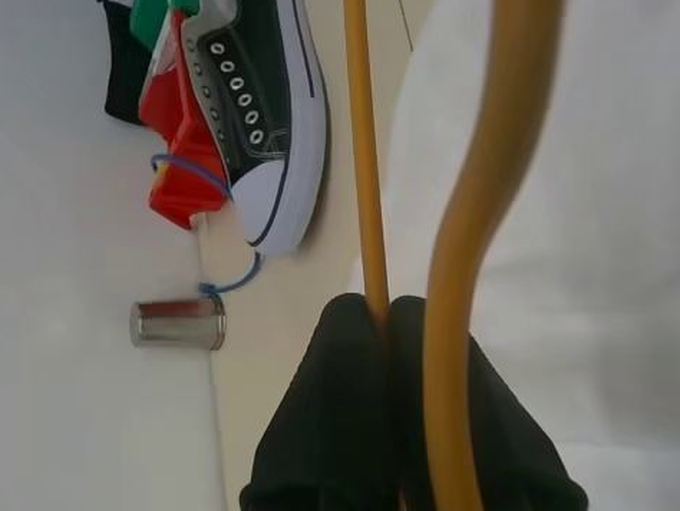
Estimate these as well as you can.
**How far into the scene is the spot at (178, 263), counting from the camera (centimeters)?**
65 centimeters

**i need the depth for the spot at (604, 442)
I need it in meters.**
0.20 meters

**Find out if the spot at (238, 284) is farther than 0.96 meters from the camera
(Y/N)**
N

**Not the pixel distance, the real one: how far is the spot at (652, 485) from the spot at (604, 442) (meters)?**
0.02 meters

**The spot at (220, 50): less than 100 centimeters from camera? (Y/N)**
Y

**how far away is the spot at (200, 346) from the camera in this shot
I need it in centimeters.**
60 centimeters

